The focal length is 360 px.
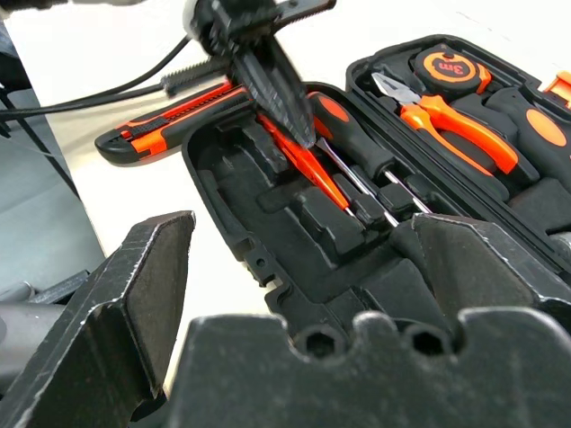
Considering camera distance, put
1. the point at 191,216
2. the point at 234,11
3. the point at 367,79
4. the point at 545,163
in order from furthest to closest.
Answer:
the point at 367,79 → the point at 545,163 → the point at 234,11 → the point at 191,216

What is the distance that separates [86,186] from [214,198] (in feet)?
0.337

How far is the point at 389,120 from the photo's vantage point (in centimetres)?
25.0

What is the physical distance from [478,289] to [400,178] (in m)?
0.169

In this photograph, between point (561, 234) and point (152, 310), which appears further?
point (561, 234)

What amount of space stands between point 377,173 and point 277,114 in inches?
2.93

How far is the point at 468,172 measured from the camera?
0.226 m

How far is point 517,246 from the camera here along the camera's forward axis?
6.9 cm

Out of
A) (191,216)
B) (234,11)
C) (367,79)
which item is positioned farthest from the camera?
(367,79)

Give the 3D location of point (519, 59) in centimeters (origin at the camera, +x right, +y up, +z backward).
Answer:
(23.0, 15.2, -34.7)

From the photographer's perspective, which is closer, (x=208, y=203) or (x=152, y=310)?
(x=152, y=310)

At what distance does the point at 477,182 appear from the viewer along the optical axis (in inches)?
8.68

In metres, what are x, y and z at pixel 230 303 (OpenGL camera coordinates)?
(-0.031, -0.050, -0.199)

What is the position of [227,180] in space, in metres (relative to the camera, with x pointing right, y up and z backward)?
(-0.039, 0.023, -0.238)

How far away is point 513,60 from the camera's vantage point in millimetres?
345

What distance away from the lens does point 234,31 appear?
0.187 metres

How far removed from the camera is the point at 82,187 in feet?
0.812

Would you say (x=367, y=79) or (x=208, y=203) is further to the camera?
(x=367, y=79)

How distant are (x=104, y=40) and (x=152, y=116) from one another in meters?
0.167

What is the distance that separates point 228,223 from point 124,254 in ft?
0.466

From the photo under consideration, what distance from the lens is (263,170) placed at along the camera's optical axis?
24.2 centimetres

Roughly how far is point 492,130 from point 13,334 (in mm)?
417

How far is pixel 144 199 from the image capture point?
0.241m
